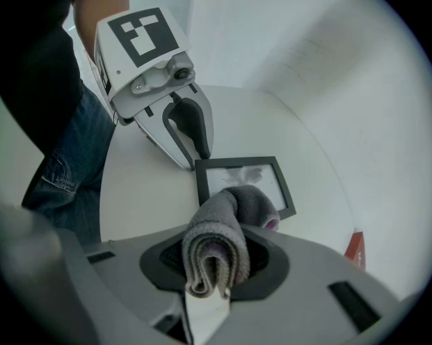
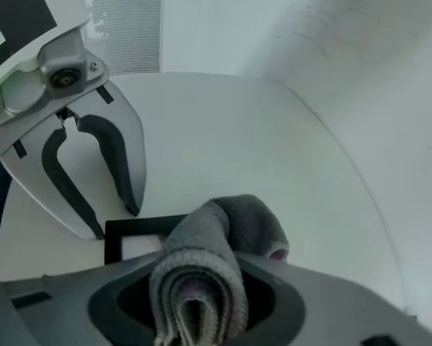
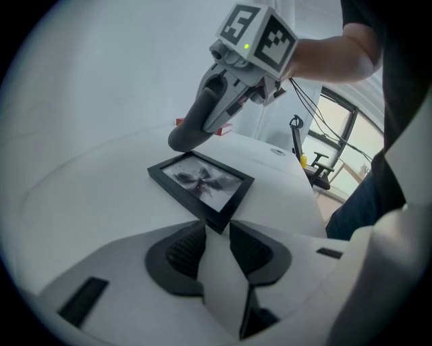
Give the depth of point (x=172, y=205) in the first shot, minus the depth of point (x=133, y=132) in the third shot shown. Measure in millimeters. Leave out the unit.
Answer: -180
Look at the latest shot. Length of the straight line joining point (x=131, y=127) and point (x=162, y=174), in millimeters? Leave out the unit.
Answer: 336
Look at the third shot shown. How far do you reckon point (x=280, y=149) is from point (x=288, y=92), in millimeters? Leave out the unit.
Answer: 1523
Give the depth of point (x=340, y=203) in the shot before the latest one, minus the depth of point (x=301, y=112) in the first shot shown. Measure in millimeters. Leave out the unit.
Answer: -108
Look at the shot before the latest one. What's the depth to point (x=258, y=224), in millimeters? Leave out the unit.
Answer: 114
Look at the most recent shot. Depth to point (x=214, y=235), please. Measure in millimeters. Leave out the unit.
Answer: 102
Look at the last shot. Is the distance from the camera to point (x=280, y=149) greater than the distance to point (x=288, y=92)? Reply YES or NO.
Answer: NO
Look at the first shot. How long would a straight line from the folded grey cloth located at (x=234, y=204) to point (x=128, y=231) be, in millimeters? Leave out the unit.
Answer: 153
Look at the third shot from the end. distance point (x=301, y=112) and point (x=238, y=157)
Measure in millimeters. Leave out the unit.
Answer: 391
